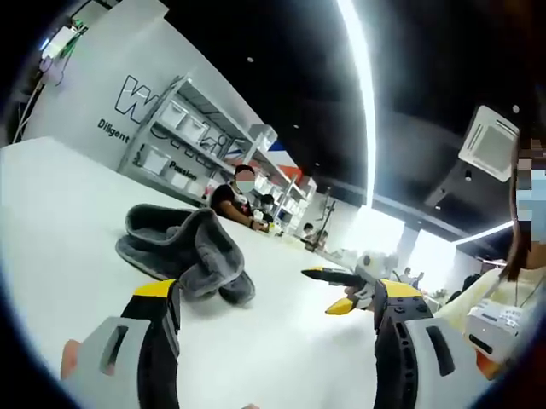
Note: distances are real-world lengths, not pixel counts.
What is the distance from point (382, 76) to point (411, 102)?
543 millimetres

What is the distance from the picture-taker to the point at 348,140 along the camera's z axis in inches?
124.36

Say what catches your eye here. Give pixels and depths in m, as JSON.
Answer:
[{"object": "crumpled grey towel", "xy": [185, 250], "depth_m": 0.235}, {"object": "white table", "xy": [281, 350], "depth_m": 0.178}]

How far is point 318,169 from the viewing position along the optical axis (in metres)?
5.027

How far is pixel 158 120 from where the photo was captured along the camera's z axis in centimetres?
140.2

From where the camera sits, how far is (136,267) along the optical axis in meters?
0.186

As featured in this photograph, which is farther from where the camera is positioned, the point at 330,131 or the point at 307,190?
the point at 307,190

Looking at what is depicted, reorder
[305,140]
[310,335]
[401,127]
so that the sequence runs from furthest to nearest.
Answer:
1. [305,140]
2. [401,127]
3. [310,335]

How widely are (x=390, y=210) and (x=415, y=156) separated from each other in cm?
304.4

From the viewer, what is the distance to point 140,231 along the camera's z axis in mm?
246

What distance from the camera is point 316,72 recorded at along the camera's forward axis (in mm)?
1940

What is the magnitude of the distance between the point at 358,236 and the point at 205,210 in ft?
19.809

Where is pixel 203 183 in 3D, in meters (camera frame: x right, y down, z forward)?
(-1.018, -0.291, 2.377)

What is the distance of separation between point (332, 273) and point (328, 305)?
14.7cm

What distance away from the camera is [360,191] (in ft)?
17.035

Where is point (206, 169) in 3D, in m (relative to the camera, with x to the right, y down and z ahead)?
(-1.177, -0.598, 2.873)

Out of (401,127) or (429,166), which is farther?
(429,166)

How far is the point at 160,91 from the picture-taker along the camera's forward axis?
170.2 cm
